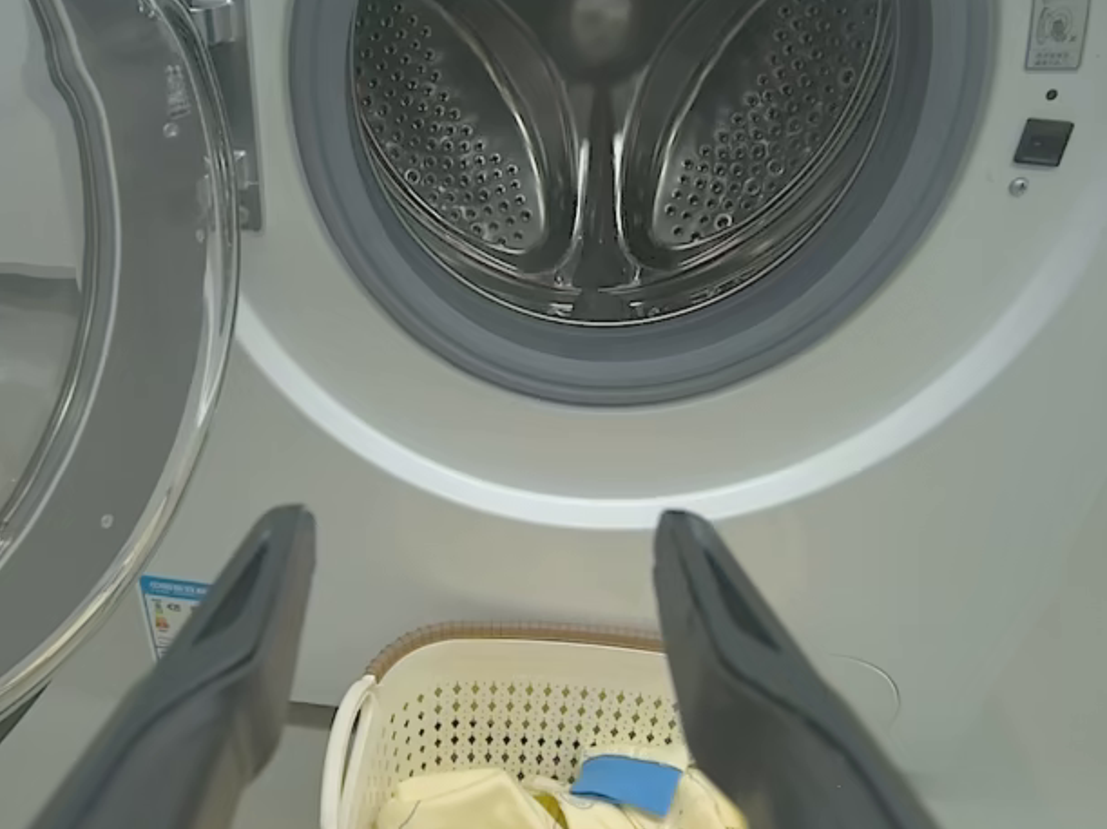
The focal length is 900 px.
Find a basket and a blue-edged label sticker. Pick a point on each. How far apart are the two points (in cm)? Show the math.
Basket: pixel (486, 695), depth ≈ 58.3 cm
Blue-edged label sticker: pixel (631, 782), depth ≈ 55.6 cm
Offset in the image plane ≈ 10.1 cm
Depth offset = 58.3 - 55.6 = 2.7 cm
Total distance = √(offset in the image plane² + depth offset²) = √(10.1² + 2.7²) = 10.5 cm
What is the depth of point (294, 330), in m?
0.50
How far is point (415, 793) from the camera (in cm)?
52.9
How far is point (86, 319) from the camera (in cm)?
34.7
